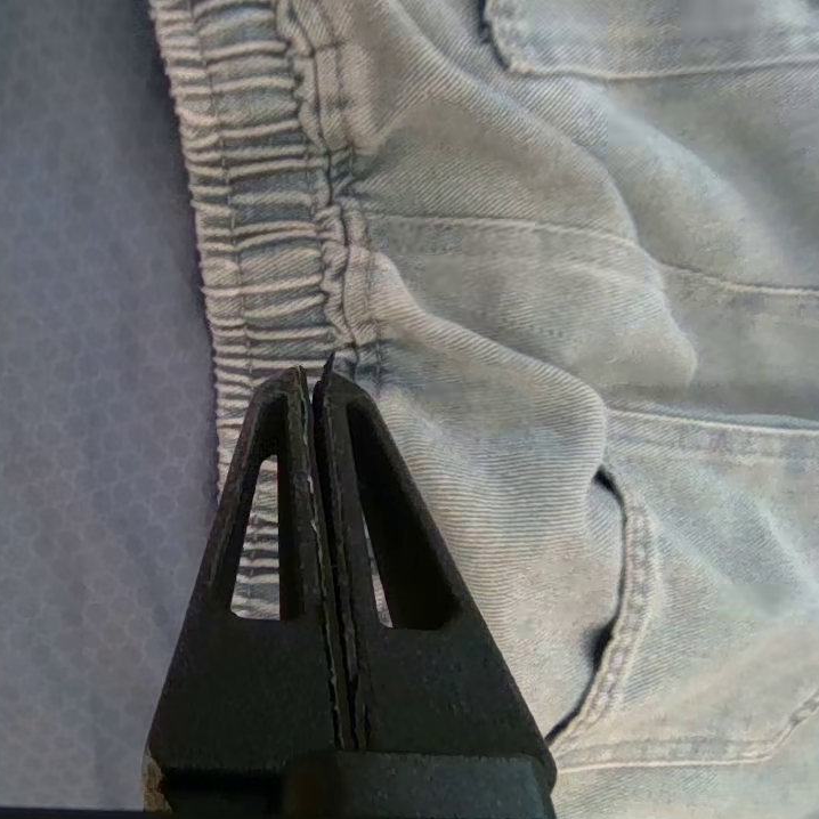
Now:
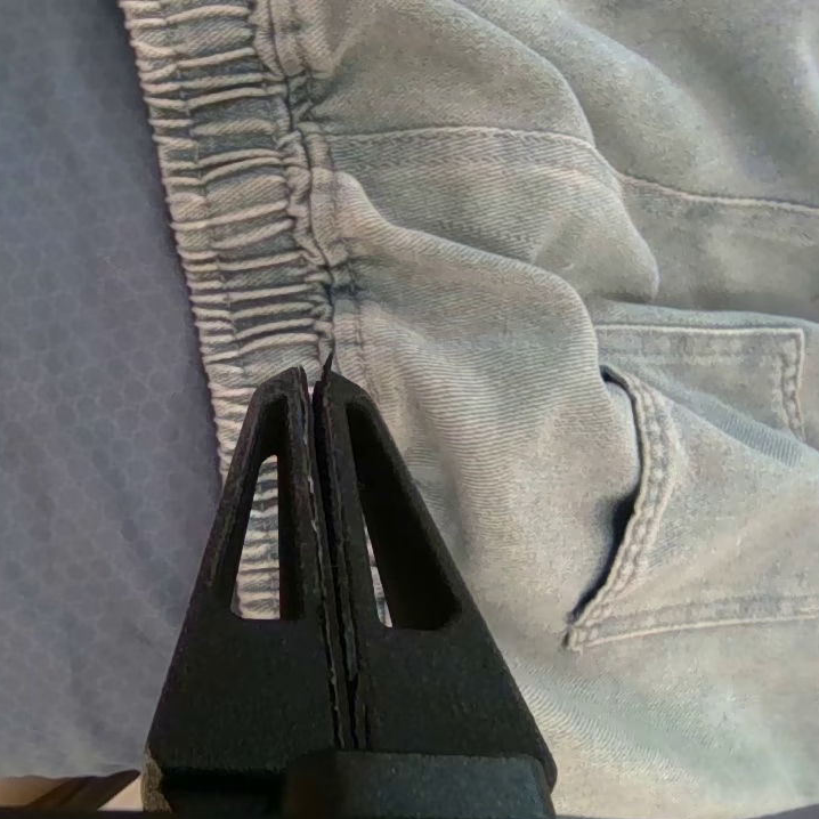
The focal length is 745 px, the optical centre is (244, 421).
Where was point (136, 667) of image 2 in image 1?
hidden
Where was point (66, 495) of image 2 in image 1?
[99, 581]
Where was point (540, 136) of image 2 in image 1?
[579, 233]
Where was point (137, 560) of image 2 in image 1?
[166, 646]
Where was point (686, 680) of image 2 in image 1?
[716, 784]
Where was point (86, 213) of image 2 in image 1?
[128, 300]
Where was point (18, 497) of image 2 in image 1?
[51, 583]
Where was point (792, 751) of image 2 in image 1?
out of view
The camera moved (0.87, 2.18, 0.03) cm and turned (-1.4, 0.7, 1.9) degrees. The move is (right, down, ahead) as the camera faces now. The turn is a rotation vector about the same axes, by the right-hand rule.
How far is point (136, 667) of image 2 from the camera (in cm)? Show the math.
In image 1: hidden, so can't triangulate
Estimated depth ≈ 23.9 cm
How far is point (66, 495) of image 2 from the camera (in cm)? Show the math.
In image 1: (99, 581)
Lens distortion: small
Without the rotation = (99, 581) rotated by (1.4, -0.7, -1.9) degrees = (95, 567)
Parallax in y = 567 − 495 = 72 px
Pixels from centre = 567 − 421 = 146 px
Depth = (focal length × move down − pixels from centre × move ahead) / parallax = (745 × 2.18 − 146 × 0.03) / 72 = (1624.1 − 4.38) / 72 = 1619.72 / 72 = 22.5 cm
